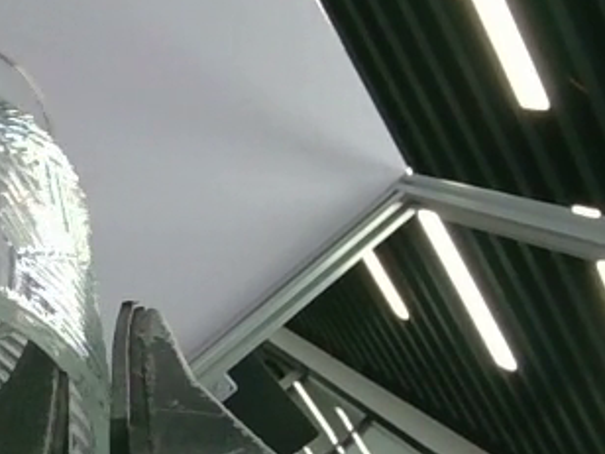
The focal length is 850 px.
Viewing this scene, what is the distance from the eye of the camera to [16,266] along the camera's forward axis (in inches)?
4.73

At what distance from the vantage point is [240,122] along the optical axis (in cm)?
92.7

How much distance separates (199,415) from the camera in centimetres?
9.5

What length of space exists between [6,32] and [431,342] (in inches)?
153.55

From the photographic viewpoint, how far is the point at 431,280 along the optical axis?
418.9 cm

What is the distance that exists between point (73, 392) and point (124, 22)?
0.76m

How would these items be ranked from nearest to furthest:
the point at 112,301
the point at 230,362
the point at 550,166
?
the point at 112,301 < the point at 230,362 < the point at 550,166

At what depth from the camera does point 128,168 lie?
86.9 centimetres

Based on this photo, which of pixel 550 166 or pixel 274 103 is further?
pixel 550 166

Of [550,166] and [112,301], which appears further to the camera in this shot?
[550,166]

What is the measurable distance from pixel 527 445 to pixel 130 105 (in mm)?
3892

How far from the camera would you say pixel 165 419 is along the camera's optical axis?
3.60 inches

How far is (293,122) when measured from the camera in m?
0.96

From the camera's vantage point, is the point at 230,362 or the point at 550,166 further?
the point at 550,166

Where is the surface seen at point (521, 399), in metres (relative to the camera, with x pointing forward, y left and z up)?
(4.150, -0.947, -0.778)

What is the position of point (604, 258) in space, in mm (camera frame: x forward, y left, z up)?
(803, -249, -27)

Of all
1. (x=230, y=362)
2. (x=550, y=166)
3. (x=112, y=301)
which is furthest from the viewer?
(x=550, y=166)

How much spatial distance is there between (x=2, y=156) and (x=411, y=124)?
10.896ft

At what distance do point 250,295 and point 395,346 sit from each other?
3693 millimetres

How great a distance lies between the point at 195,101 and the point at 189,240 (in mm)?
151

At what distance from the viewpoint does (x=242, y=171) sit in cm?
94.2

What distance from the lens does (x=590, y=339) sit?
3.42m

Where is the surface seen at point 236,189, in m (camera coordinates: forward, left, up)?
(0.942, 0.075, 0.041)
